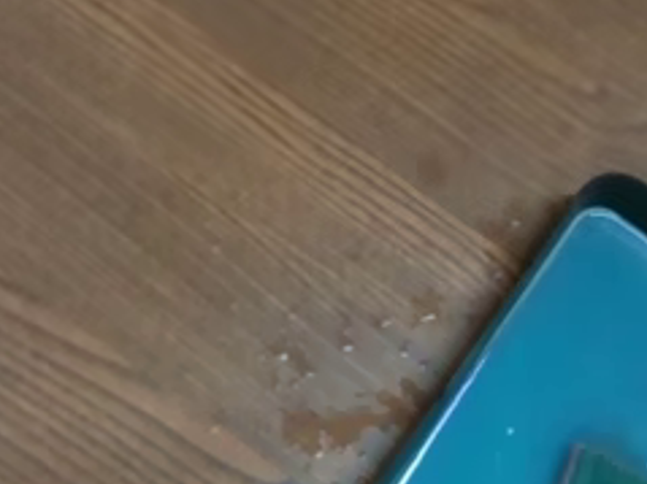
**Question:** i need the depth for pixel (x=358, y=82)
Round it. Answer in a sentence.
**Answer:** In camera coordinates, pixel (x=358, y=82) has a depth of 50 centimetres.

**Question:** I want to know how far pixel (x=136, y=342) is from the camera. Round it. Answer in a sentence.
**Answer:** From where the picture was taken, pixel (x=136, y=342) is about 45 centimetres away.

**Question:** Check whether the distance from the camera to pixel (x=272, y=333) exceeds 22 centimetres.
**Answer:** Yep

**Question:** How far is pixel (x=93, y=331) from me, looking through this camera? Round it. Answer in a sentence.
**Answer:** Pixel (x=93, y=331) appears at a camera distance of 45 centimetres.

